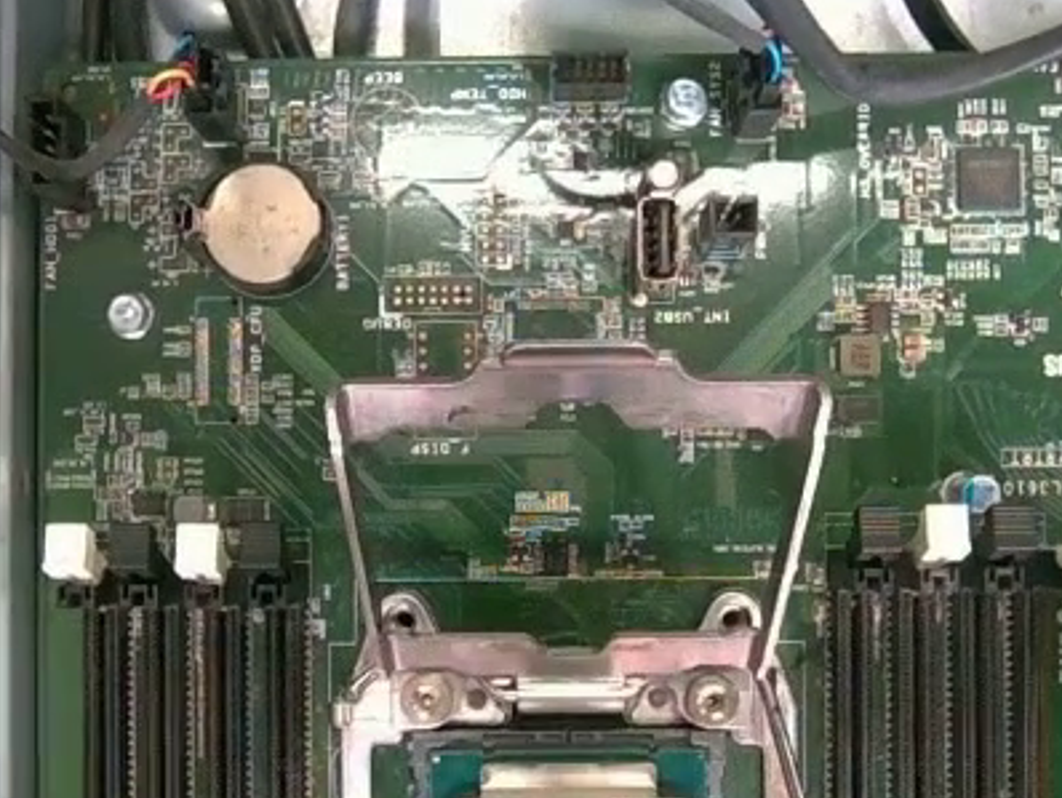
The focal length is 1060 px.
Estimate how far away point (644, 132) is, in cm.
18.0
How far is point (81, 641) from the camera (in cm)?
17.8
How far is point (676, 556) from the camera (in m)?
0.178
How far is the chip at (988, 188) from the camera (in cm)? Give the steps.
Actual size ~ 1.1 cm
Opposite edges: (988, 145), (988, 212)
Size in pixels = 212 - 145 = 67 px
Depth = focal length * actual size / size in pixels = 1060 * 1.1 / 67 = 17.4 cm
